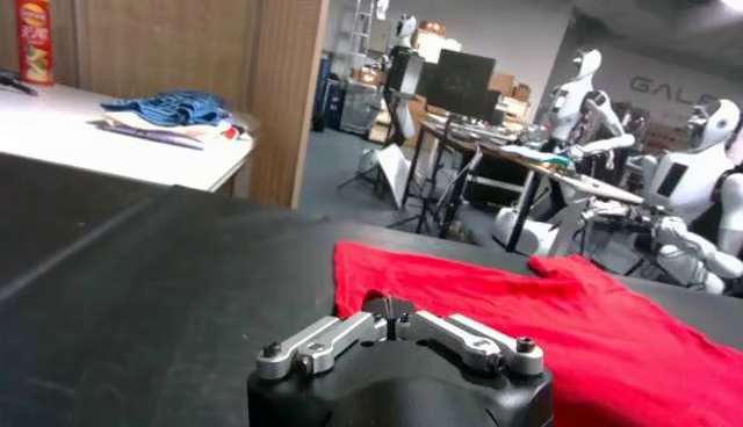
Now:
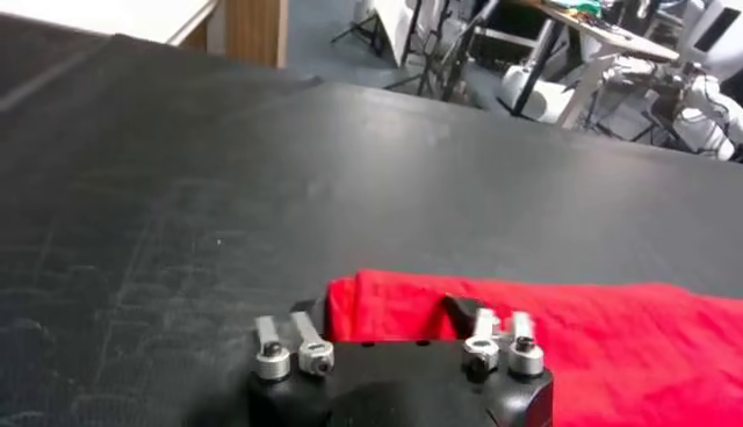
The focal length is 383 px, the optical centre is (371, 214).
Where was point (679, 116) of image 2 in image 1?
[660, 252]
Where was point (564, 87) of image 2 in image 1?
[551, 226]
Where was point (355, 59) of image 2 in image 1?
[360, 202]
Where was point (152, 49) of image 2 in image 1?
[196, 195]
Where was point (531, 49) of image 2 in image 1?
[519, 193]
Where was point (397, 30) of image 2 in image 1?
[397, 178]
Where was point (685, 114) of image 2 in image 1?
[664, 250]
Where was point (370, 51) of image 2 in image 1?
[373, 195]
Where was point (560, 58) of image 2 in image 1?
[545, 201]
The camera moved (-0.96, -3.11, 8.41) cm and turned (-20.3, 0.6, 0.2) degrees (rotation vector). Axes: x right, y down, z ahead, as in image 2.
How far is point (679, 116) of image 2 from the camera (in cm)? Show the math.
Same point in image 1: (660, 252)
Lens distortion: small
Corrected for the turn = (660, 252) rotated by (20.3, -0.6, -0.2) degrees = (662, 113)
Shift in x = 662 - 679 = -17 px
Pixels from centre = 662 - 371 = 291 px
Depth = (focal length · move right - pixels from centre · move ahead) / shift = (383 · (-0.96) - 291 · 8.41) / (-17) = (-367.68 - 2447.31) / (-17) = -2814.99 / (-17) = 165.6 cm
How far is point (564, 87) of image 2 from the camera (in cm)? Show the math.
Same point in image 1: (551, 226)
Lens distortion: small
Corrected for the turn = (551, 226) rotated by (20.3, -0.6, -0.2) degrees = (555, 85)
Shift in x = 555 - 564 = -9 px, too small to triangulate
Estimated depth ≈ 262.6 cm
